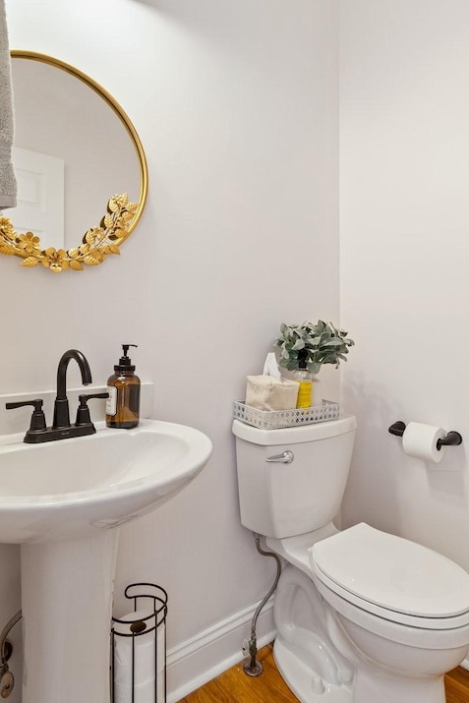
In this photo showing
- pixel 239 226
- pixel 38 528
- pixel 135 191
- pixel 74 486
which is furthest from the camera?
pixel 239 226

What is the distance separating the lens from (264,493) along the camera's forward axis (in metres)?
1.47

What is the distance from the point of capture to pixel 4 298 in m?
1.09

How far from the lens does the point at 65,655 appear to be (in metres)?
0.96

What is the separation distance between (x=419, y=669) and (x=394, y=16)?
2.02m

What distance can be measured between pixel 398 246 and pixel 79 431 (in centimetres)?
125

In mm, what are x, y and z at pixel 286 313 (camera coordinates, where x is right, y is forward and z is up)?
(186, 1706, 141)

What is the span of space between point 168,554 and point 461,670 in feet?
3.32

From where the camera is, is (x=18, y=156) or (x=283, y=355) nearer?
(x=18, y=156)

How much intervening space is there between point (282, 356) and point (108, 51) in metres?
1.02

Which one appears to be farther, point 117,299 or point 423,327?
point 423,327

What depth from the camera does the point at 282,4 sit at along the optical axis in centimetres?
164

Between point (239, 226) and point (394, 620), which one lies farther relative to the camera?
point (239, 226)

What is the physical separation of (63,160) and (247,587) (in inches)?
55.9

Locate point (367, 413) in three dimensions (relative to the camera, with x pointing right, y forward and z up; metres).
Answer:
(0.50, 1.84, -0.23)

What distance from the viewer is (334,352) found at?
61.7 inches

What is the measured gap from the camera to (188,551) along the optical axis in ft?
4.80

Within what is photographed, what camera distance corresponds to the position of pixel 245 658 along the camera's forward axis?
1578 mm

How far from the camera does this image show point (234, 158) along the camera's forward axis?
152cm

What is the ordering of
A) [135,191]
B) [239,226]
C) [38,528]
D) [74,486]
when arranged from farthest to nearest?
1. [239,226]
2. [135,191]
3. [74,486]
4. [38,528]

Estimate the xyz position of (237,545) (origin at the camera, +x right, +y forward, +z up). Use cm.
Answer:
(1, 159, -63)

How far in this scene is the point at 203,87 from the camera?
4.66ft

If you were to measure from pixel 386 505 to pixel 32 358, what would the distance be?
134 cm
